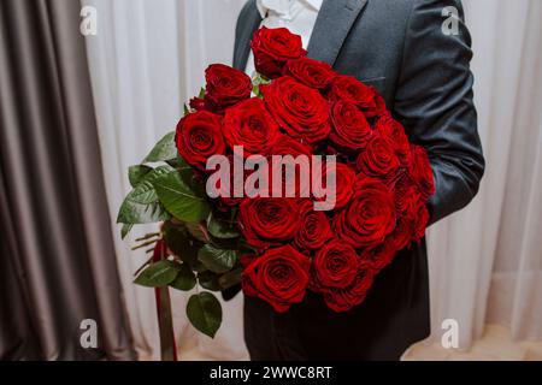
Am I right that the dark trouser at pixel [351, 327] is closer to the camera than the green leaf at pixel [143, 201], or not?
no
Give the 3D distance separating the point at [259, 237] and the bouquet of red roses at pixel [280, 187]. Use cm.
8 centimeters
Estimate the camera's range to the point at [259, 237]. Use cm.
104 centimeters
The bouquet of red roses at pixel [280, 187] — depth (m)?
1.03 meters
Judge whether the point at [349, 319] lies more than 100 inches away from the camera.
no
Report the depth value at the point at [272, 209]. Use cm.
104 centimeters
